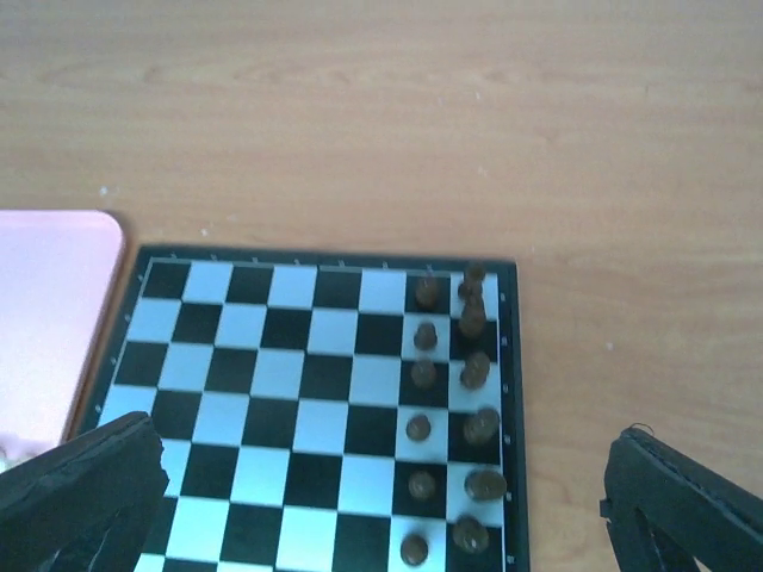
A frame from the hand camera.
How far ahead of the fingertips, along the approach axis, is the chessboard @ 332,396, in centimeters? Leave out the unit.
16.9
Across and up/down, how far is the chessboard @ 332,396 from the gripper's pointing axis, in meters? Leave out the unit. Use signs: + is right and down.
(-0.036, 0.124)
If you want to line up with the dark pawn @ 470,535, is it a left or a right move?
right
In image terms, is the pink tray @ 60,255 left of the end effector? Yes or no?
Yes
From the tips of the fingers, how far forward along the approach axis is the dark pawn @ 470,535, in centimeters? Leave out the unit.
10.2
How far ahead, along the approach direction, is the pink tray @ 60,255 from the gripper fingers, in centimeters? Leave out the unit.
26.7
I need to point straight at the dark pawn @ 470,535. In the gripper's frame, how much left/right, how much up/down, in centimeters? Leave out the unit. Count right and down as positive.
(4.6, 16.6)
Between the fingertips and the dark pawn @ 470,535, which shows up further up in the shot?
The fingertips
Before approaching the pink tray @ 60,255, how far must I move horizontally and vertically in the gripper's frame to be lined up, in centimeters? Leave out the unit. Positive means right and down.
(-26.3, 6.7)
